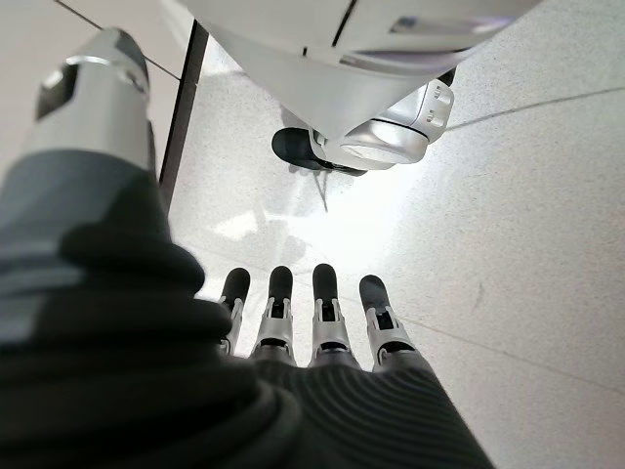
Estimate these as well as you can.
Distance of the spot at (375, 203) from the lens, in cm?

59.0 cm

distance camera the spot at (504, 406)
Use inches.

24.2 in

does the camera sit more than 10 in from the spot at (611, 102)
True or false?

true

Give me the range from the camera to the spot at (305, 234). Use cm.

61.0 cm

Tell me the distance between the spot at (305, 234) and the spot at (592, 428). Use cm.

66.7 cm

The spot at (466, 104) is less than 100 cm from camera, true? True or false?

true

